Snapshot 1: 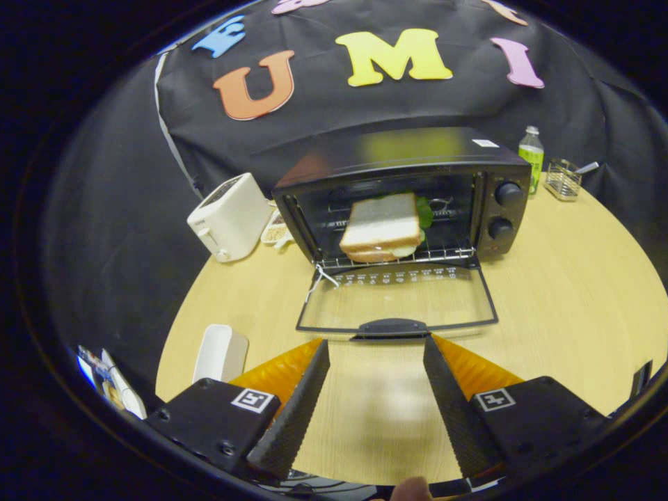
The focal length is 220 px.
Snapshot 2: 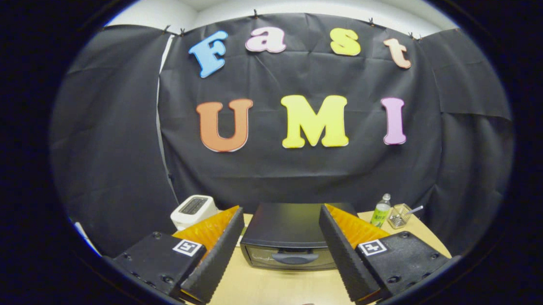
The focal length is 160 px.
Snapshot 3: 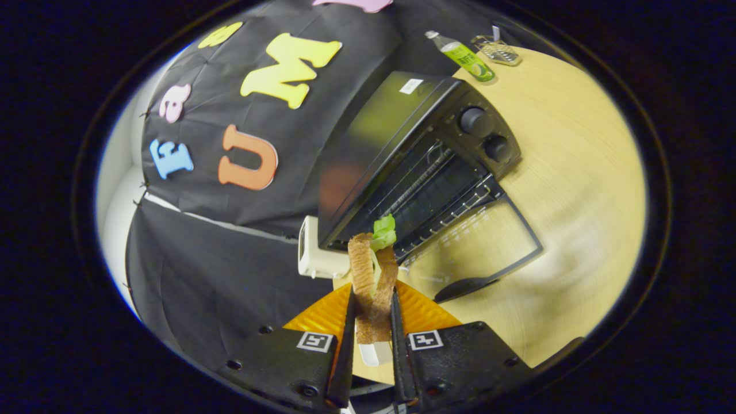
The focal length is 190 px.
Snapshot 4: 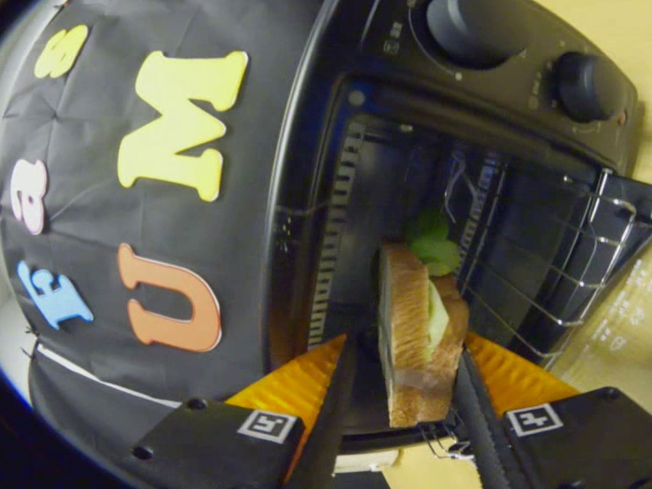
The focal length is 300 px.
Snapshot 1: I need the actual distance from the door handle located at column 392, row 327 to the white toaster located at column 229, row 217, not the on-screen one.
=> They're about 408 millimeters apart.
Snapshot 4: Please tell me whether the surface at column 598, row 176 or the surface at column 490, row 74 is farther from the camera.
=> The surface at column 598, row 176 is more distant.
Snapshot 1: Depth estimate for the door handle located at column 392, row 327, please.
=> It's roughly 243 millimeters from the lens.
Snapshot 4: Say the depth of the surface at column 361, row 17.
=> Around 63 millimeters.
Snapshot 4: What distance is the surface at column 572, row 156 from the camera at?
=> Maybe 93 millimeters.
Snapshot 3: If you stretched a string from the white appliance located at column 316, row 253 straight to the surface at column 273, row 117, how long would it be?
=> 590 millimeters or so.
